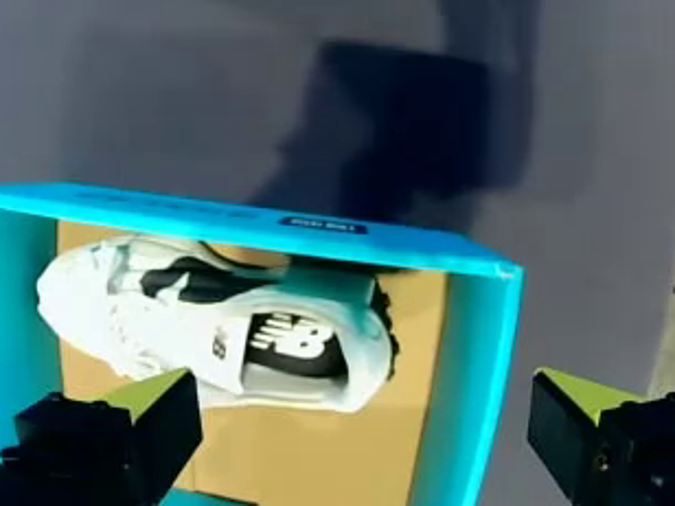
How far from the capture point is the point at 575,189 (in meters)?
0.363

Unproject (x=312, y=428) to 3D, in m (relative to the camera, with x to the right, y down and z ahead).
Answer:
(-0.024, 0.158, 0.397)

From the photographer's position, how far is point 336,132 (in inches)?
14.28

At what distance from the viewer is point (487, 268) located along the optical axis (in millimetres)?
234

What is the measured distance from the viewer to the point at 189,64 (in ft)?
1.173

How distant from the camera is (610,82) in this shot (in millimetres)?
347

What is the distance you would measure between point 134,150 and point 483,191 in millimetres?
300

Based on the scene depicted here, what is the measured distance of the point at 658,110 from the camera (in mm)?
349

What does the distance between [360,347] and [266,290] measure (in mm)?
74

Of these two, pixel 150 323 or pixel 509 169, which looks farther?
pixel 509 169

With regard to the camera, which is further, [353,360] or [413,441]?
[413,441]

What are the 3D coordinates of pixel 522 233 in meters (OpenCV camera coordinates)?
(0.156, -0.014, 0.370)

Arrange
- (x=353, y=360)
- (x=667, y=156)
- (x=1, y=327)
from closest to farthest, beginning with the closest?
1. (x=353, y=360)
2. (x=1, y=327)
3. (x=667, y=156)

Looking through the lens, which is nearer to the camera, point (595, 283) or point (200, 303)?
point (200, 303)

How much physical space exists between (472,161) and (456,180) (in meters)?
0.021

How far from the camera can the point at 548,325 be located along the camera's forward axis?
1.251 ft

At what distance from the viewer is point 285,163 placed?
367 mm

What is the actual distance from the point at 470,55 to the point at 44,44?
0.406m

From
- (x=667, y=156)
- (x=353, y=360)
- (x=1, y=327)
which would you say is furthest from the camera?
(x=667, y=156)

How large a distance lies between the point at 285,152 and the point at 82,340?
22.3 centimetres

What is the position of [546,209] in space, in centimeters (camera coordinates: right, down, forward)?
(17.8, -3.5, 36.6)

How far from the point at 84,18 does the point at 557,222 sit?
1.563ft

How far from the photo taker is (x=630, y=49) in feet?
1.119
